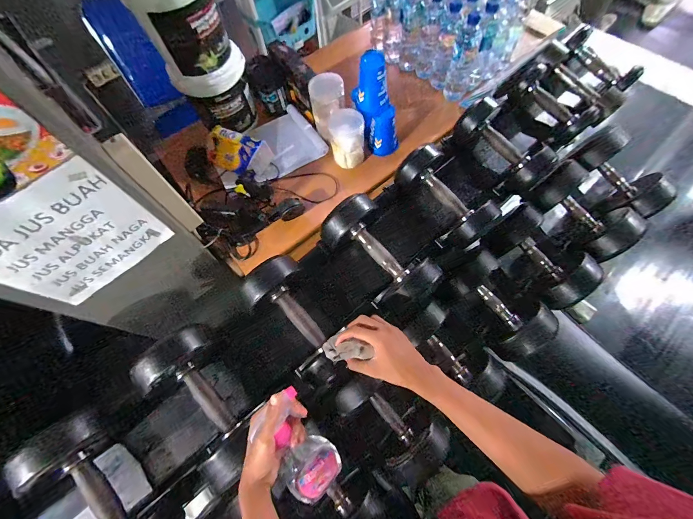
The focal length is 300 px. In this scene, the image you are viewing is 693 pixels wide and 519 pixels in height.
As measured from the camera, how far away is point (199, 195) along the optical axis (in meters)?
0.811

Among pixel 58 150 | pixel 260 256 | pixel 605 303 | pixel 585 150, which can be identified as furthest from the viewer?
pixel 605 303

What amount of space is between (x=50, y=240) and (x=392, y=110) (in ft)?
2.425

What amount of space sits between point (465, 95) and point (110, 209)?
982mm

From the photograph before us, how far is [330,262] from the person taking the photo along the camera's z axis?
2.165 ft

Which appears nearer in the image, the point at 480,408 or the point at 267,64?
the point at 480,408

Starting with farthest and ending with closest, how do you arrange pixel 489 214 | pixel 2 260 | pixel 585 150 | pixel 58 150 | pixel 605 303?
pixel 605 303 > pixel 585 150 > pixel 489 214 > pixel 2 260 > pixel 58 150

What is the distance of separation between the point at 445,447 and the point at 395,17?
3.815 ft

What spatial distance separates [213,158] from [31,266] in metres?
0.538

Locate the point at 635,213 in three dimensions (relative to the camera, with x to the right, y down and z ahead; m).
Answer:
(0.828, -0.131, 0.874)

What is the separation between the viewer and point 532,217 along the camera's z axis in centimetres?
91.9

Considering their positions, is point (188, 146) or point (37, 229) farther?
point (188, 146)

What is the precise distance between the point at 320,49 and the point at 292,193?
1351mm

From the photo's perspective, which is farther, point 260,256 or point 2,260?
point 260,256

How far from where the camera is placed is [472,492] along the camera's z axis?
583 mm

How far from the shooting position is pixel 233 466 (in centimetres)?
47.8

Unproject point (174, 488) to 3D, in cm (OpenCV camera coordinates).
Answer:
(-31.0, 41.2, 54.7)

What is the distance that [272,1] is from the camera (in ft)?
4.609

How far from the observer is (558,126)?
0.789 metres

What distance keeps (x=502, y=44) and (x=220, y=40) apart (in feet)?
2.531

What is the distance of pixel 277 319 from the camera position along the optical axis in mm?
689

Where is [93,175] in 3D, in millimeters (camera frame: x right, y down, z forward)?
(-358, -120, 431)

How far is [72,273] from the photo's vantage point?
1.672 feet
